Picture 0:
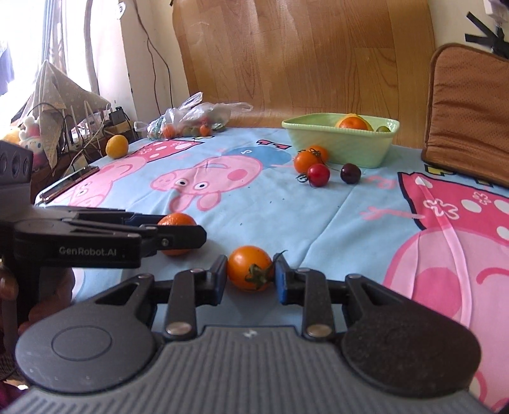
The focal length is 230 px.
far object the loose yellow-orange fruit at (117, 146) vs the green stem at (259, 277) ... The loose yellow-orange fruit
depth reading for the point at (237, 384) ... 3.8 cm
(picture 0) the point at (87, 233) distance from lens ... 10.5 cm
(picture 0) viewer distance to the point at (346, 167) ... 25.3 cm
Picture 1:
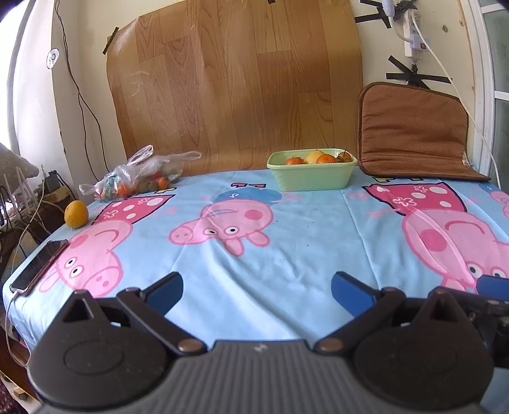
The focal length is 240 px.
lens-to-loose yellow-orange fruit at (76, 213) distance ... 41.0 cm
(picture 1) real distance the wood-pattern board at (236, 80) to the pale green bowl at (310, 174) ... 35.1 cm
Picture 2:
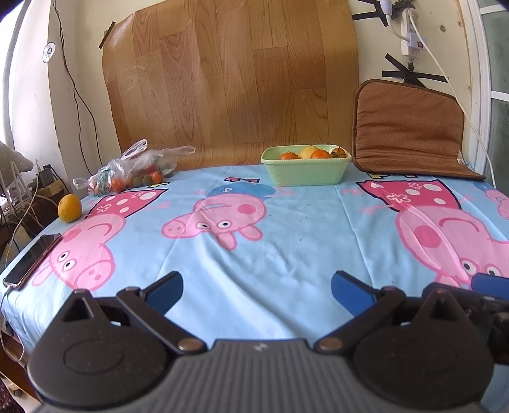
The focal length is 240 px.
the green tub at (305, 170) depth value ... 41.4 cm
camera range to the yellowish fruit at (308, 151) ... 45.3 cm
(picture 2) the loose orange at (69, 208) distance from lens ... 39.6 cm
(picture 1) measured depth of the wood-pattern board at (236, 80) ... 54.7 cm
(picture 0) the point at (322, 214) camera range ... 21.2 cm
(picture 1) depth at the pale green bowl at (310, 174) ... 41.4 cm
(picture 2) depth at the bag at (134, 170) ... 54.0 cm
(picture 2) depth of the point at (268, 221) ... 33.2 cm
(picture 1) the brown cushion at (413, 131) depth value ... 52.0 cm
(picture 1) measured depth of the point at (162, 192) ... 55.1 cm
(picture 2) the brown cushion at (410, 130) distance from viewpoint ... 52.9 cm
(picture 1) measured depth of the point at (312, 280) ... 23.4 cm
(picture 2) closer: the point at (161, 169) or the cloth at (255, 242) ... The cloth at (255, 242)
